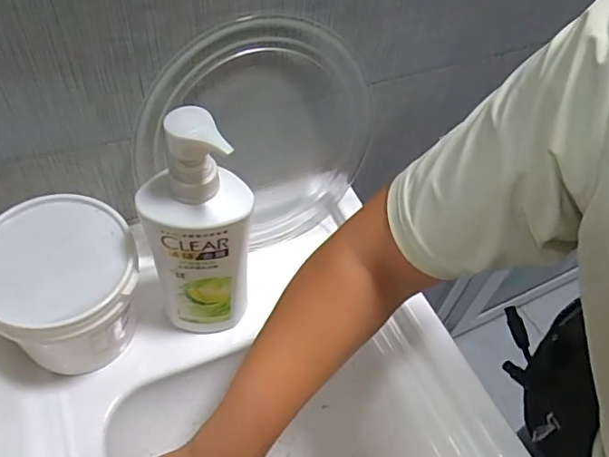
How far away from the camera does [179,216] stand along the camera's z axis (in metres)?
0.37

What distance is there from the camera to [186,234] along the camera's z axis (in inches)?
14.89

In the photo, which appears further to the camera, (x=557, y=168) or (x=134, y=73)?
(x=134, y=73)

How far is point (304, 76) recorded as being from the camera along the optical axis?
50.6cm

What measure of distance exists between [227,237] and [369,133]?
287 mm

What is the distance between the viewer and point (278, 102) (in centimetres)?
51.8

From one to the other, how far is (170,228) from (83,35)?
162 mm

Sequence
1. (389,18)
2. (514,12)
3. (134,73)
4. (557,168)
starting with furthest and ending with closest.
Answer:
(514,12)
(389,18)
(134,73)
(557,168)

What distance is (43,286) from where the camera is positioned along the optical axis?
39.9 cm

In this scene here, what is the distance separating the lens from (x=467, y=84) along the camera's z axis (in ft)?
2.05

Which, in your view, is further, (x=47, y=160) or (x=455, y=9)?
(x=455, y=9)

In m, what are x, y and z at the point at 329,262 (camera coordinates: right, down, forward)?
(0.018, 0.024, 0.369)

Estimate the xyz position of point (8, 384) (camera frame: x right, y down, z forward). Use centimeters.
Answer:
(-25.8, 13.5, 43.9)

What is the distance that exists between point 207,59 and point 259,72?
5.5cm

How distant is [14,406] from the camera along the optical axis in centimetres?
43.3

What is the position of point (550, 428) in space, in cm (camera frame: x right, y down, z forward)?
(19.8, 16.1, 42.3)

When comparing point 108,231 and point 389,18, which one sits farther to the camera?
point 389,18

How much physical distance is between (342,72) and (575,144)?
33.8 centimetres

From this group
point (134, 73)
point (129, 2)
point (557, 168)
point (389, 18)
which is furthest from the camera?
point (389, 18)

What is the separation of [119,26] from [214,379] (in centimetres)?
34.1

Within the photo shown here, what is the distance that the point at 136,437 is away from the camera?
0.51m

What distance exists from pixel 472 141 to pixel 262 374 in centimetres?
22.1

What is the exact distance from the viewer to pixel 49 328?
1.237ft
